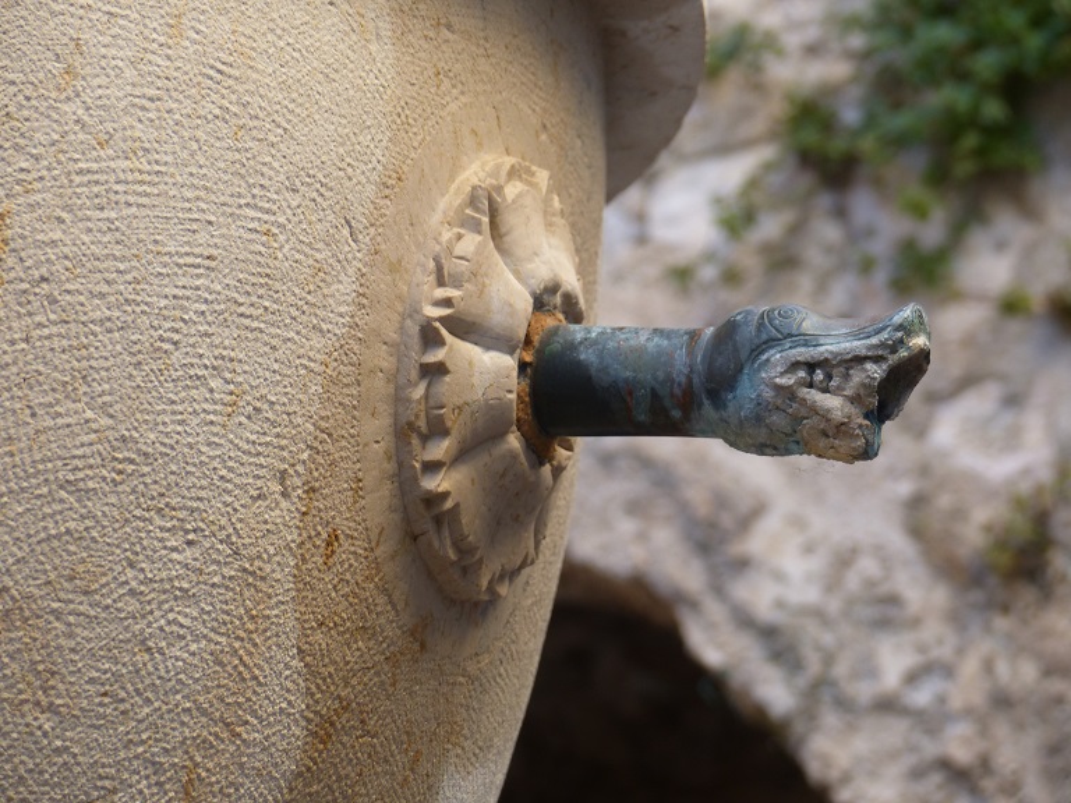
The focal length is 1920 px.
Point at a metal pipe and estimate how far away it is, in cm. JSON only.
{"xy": [734, 379], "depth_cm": 60.2}
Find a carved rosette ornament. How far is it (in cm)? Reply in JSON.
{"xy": [477, 379], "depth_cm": 61.3}
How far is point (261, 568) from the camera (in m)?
0.559
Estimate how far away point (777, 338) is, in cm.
59.0
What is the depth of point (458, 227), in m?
0.619
